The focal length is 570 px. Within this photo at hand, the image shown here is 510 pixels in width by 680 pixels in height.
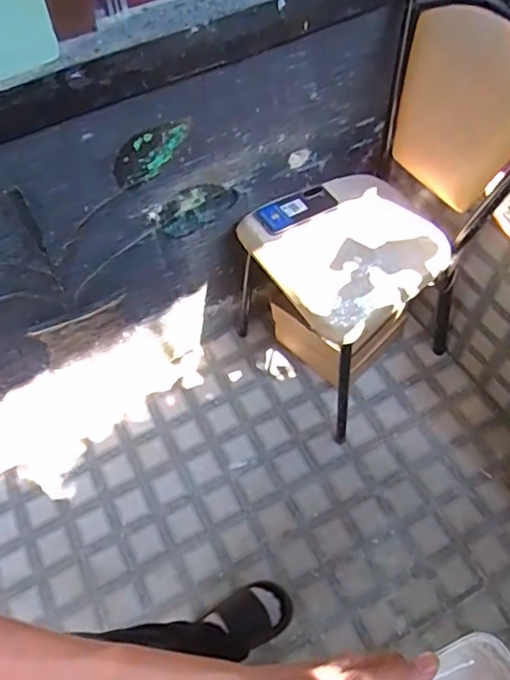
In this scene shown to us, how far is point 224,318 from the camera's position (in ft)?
5.31

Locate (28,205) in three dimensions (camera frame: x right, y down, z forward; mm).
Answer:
(-398, -235, 997)

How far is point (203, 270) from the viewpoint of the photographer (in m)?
1.42

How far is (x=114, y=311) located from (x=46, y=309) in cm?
17.0

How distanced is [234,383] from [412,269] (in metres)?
0.65

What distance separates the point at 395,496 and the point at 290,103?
93.3 centimetres

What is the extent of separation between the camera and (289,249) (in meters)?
1.17

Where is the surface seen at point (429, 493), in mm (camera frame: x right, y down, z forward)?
(425, 375, 1400)

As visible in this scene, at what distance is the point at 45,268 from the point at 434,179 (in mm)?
804

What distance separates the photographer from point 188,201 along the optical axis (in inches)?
46.94

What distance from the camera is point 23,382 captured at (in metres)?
1.39

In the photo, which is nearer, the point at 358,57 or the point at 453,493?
the point at 358,57

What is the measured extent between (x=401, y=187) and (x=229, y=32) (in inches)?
24.36

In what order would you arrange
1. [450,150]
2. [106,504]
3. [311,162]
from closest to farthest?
[450,150], [311,162], [106,504]

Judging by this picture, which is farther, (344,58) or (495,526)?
(495,526)

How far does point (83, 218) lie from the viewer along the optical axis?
1.09 m

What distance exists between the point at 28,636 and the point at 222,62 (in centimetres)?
89.1

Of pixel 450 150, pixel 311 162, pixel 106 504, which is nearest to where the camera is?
pixel 450 150

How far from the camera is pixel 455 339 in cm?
149.7

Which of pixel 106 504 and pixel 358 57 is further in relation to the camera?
pixel 106 504

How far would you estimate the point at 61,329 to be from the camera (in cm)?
130.5

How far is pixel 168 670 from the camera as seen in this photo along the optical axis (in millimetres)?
330

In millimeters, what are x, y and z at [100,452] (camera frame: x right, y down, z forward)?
(-408, 297, 1506)
